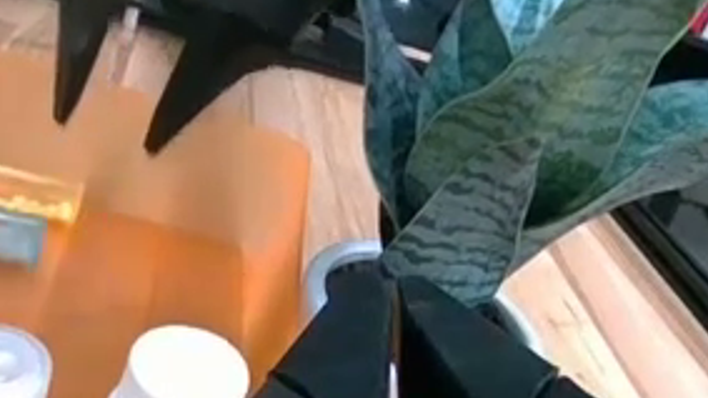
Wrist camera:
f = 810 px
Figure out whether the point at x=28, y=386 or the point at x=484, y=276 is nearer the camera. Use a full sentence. Checking the point at x=484, y=276 against the point at x=28, y=386, the one with less depth is the point at x=28, y=386.
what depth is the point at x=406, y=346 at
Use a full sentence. Looking through the camera, the point at x=406, y=346 is about 3.5 inches away.
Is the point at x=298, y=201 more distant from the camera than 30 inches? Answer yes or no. no
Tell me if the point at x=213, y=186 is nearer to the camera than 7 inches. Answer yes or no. no
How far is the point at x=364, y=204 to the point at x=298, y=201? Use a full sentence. The vector from the point at x=364, y=204 to the point at x=298, y=201 has a length of 5.9 inches.
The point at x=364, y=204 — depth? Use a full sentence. Seen from the camera, the point at x=364, y=204 lies at a depth of 21.5 inches.
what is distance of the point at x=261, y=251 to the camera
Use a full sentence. The point at x=261, y=251 is at a depth of 16.9 inches.
